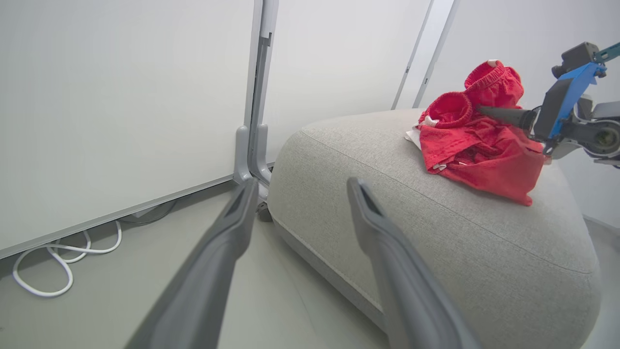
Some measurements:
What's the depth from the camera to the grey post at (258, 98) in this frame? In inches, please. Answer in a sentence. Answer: The camera's distance to the grey post at (258, 98) comes out to 27.9 inches.
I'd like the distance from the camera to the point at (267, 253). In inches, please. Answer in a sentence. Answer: The point at (267, 253) appears at a camera distance of 24.2 inches.
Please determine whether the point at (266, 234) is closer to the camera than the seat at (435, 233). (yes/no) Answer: no
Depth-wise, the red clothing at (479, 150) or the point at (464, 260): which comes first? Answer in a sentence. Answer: Between the red clothing at (479, 150) and the point at (464, 260), the one closer to the camera is the point at (464, 260).
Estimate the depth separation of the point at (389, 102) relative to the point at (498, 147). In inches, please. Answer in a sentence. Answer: The distance from the camera to the point at (389, 102) exceeds that to the point at (498, 147) by 44.2 inches.
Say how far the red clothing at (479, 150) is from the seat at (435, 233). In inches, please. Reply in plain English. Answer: Straight-line distance, the red clothing at (479, 150) to the seat at (435, 233): 6.0 inches.
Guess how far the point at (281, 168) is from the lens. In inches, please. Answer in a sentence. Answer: From the viewpoint of this photo, the point at (281, 168) is 20.6 inches away.
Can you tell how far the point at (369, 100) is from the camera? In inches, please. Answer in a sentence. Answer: The camera sees the point at (369, 100) at a depth of 49.2 inches.
